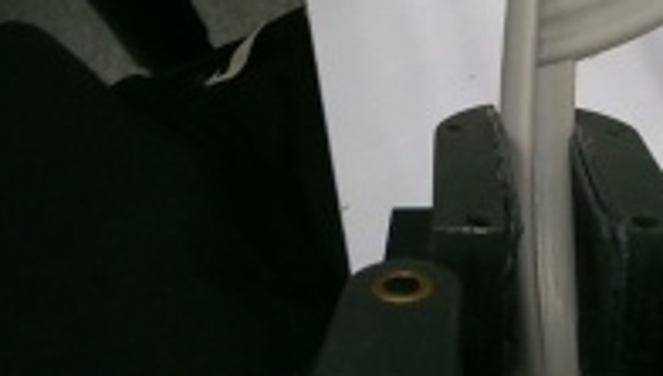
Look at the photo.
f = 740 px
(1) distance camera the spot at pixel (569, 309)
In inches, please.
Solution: 3.4 in
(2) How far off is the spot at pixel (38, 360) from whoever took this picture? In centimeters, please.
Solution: 28.6 cm
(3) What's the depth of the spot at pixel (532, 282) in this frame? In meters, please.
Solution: 0.087 m
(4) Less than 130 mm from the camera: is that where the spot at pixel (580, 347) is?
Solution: Yes
